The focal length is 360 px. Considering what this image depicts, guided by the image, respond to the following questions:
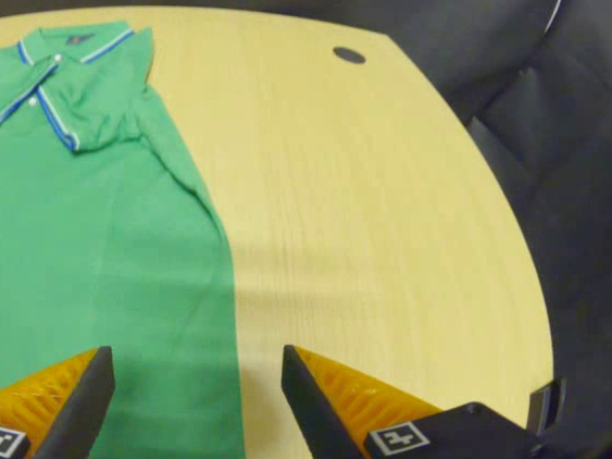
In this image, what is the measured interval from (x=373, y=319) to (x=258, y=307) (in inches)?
3.47

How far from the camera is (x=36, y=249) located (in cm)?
18.9

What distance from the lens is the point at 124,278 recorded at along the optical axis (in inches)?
8.05

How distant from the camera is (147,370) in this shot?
0.179 meters

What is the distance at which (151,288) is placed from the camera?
0.683ft

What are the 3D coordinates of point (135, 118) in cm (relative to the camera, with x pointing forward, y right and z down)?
(27.9, -15.4, -11.9)

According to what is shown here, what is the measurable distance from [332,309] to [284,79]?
0.311 meters

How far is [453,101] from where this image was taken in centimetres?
75.5

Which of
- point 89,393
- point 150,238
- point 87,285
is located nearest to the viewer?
point 89,393

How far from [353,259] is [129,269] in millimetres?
168

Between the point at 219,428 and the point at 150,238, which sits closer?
the point at 219,428

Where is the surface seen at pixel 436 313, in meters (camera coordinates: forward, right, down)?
(0.272, 0.115, 0.079)

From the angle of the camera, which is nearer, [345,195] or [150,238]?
[150,238]

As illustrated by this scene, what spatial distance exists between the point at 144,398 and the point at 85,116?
0.919 ft

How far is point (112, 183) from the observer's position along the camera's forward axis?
0.789 feet

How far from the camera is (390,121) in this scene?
406mm

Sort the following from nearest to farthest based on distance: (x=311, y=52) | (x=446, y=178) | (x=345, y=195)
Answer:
(x=345, y=195) → (x=446, y=178) → (x=311, y=52)

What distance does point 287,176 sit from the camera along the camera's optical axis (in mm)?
301

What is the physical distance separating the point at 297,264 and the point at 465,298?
0.167 metres

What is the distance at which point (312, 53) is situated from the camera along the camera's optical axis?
462 mm

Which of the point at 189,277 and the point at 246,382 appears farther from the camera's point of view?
the point at 189,277

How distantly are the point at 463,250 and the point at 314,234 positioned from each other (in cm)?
16.1

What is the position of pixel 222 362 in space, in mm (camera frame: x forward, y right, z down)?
(199, -46, 95)
